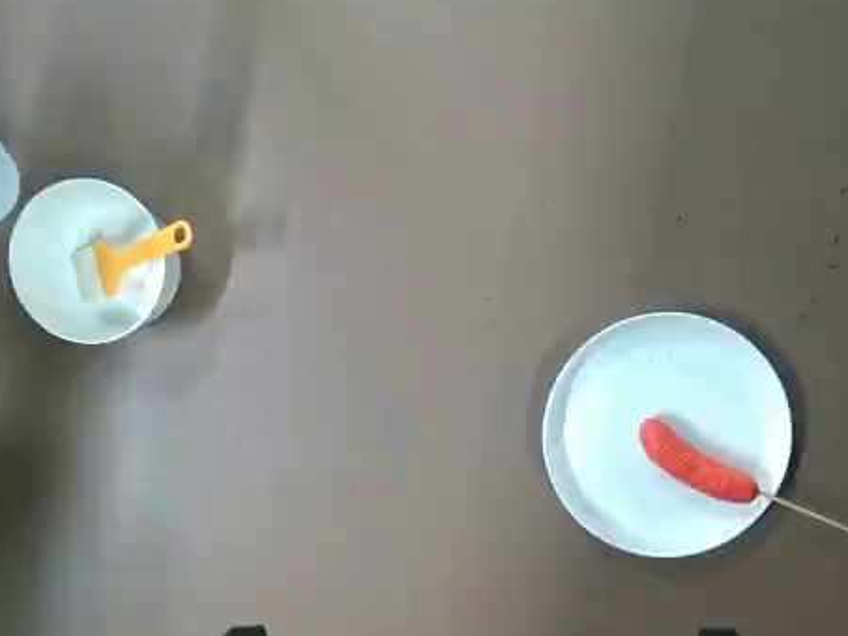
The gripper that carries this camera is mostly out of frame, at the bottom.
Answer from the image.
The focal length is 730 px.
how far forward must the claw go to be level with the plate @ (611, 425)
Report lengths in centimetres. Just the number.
39.5

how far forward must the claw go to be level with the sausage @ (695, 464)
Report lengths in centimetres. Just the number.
36.9

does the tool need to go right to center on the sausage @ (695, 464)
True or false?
True.

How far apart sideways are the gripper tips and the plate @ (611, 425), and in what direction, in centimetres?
7.0 right

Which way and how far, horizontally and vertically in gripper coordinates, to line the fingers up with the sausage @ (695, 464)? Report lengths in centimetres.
12.8 right / 4.9 down

